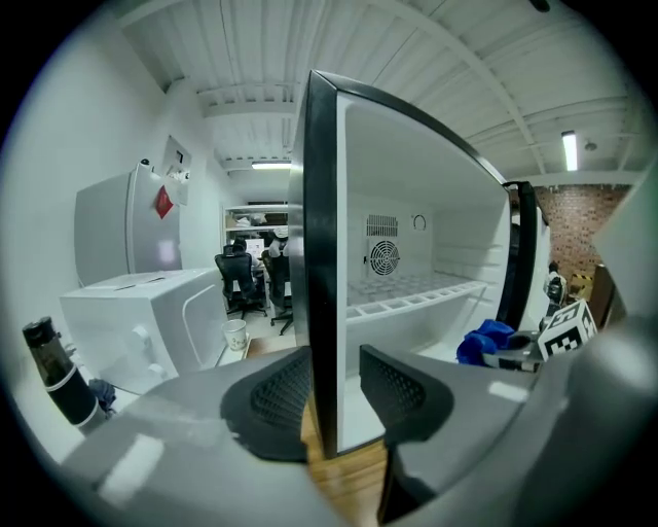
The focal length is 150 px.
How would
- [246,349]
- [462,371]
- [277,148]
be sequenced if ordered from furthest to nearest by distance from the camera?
[277,148]
[246,349]
[462,371]

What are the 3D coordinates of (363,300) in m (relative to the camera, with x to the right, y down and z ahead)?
(0.042, 0.046, 0.217)

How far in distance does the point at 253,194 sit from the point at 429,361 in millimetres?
4320

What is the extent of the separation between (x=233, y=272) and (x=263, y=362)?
8.083ft

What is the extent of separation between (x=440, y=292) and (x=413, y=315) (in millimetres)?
234

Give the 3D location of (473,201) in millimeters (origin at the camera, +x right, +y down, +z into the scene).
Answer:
(308, -147, 259)

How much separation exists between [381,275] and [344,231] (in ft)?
0.90

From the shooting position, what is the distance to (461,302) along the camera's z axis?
321mm

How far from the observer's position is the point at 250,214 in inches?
126.11

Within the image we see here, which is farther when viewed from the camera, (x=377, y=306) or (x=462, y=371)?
(x=377, y=306)

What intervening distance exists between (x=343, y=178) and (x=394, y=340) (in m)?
0.45

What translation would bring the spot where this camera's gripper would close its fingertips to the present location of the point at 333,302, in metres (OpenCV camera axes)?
(-0.008, -0.030, -0.006)

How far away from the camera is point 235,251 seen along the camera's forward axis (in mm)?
2159

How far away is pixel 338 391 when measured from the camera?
0.389 ft

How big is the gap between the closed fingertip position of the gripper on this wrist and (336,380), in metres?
0.04

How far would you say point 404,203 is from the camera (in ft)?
1.15

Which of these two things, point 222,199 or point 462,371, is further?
point 222,199

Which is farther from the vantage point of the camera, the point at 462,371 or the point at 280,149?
the point at 280,149

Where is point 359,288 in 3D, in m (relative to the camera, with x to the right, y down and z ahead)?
(0.046, 0.039, 0.280)

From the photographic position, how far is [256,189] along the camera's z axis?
3319mm

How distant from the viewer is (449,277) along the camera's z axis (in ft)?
1.10

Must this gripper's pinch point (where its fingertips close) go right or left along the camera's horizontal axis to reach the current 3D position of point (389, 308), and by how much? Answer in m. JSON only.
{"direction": "right", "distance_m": 0.059}

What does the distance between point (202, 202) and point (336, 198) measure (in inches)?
107.01

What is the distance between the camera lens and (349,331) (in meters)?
0.36

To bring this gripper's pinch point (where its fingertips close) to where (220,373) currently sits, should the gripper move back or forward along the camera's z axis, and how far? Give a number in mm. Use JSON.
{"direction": "back", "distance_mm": 50}

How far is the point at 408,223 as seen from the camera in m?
0.37

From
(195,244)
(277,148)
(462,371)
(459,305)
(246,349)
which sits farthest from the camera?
(277,148)
